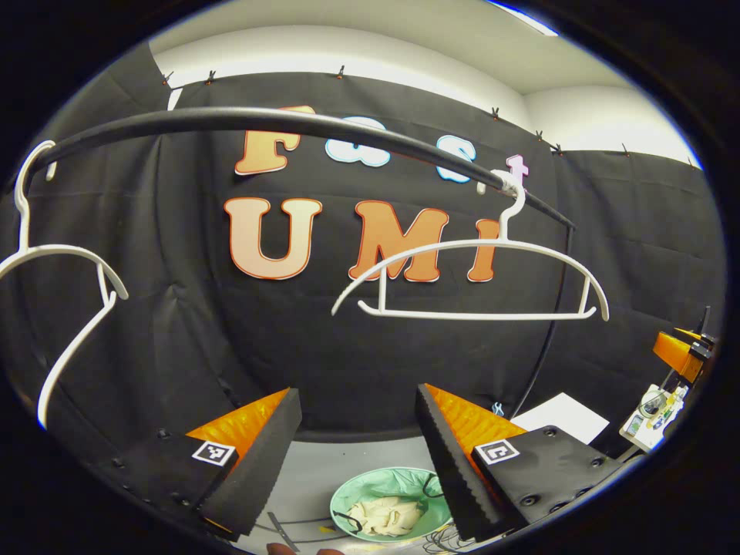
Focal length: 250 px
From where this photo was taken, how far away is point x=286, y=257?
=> 75.3 centimetres
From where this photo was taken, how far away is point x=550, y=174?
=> 90.1 centimetres
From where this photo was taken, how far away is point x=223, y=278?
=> 75.8 centimetres
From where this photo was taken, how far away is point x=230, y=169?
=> 64.4 centimetres
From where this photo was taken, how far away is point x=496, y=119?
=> 84.1 centimetres
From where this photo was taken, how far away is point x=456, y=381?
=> 107.4 centimetres
